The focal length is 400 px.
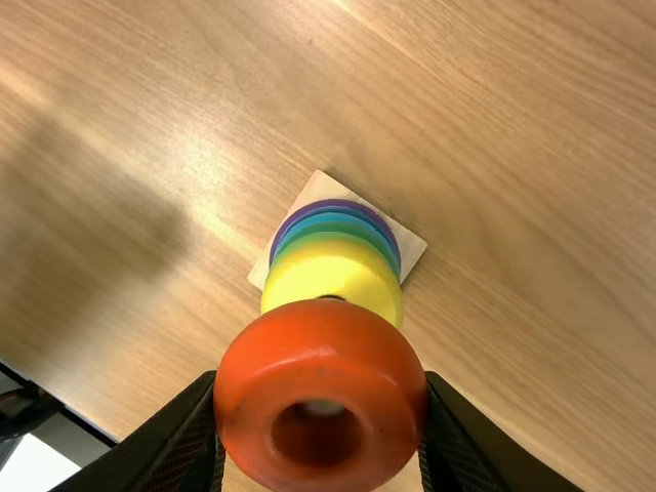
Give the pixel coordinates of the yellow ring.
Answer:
[333,277]

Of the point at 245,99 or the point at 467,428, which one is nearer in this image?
the point at 467,428

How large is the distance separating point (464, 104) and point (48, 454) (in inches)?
15.66

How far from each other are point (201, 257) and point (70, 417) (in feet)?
0.633

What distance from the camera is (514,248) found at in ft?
0.862

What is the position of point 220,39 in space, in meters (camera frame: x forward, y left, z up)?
(0.254, 0.065, 0.134)

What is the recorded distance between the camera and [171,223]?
10.73 inches

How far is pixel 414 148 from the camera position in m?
0.257

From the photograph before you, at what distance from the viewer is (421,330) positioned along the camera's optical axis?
0.899 feet

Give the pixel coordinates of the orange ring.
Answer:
[320,350]

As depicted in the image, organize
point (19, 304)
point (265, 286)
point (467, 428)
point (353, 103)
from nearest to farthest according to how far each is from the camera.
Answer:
1. point (467, 428)
2. point (265, 286)
3. point (353, 103)
4. point (19, 304)

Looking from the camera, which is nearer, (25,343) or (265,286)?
(265,286)

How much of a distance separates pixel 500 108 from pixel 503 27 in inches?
1.91

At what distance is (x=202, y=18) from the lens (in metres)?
0.252

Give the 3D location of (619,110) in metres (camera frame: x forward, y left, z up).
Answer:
(0.247, -0.187, 0.086)

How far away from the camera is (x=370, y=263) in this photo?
0.491ft

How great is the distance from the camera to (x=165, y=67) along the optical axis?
25.8 cm

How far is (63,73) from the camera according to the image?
26.2cm

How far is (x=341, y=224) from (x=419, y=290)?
118mm
